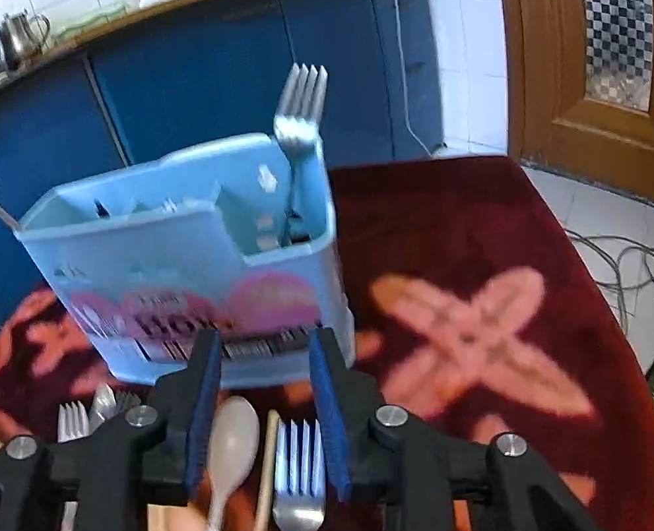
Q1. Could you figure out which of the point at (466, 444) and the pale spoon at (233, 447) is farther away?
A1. The pale spoon at (233, 447)

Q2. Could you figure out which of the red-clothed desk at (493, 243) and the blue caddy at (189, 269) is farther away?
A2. The red-clothed desk

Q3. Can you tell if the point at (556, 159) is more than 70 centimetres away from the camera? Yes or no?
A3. Yes

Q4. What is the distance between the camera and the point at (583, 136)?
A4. 119.5 centimetres

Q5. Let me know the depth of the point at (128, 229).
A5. 18.2 centimetres

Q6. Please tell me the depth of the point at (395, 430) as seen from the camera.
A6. 7.7 centimetres

